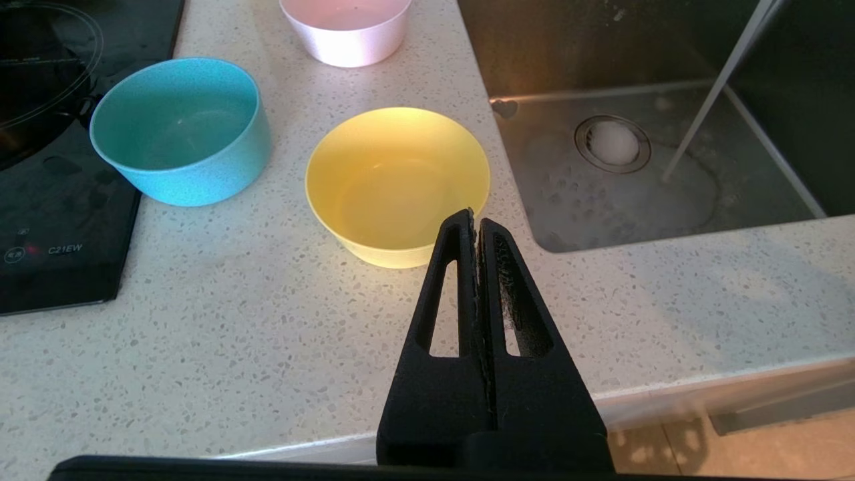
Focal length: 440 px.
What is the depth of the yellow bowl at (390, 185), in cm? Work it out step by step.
True size: about 12.0 cm
Edges: (336, 237), (458, 122)
Size in the image = sqrt((458 - 336)^2 + (237 - 122)^2) = 168 px
Depth = focal length * true size / size in the image = 440 * 12.0 / 168 = 31.4 cm
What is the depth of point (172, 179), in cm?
28.7
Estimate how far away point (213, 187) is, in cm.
31.0
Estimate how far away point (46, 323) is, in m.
0.279
